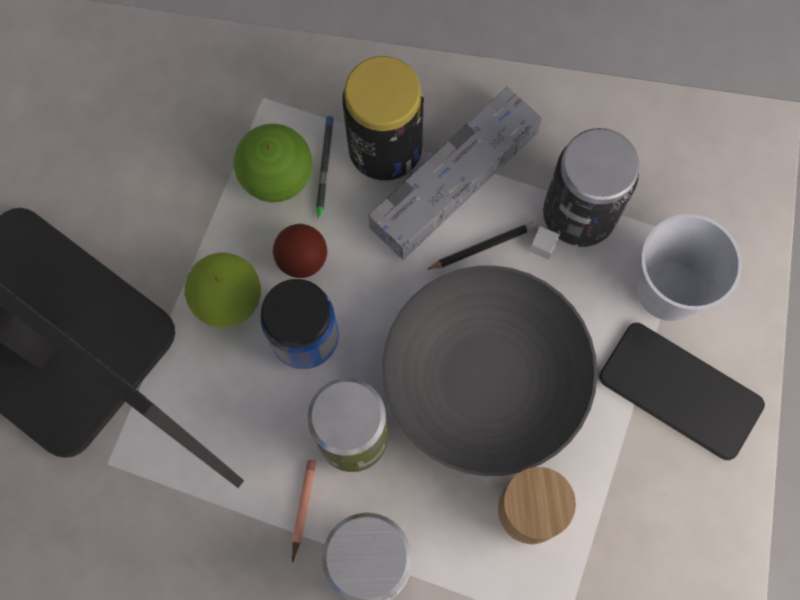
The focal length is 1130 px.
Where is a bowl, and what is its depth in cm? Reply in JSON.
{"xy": [489, 370], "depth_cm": 108.3}
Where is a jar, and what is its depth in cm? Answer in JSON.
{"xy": [383, 117], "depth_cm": 101.4}
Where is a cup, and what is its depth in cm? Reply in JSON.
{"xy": [687, 267], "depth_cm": 110.9}
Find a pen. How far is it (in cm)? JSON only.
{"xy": [303, 506], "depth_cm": 104.4}
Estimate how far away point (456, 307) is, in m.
1.088
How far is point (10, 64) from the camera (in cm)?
117.7
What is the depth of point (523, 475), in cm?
98.7
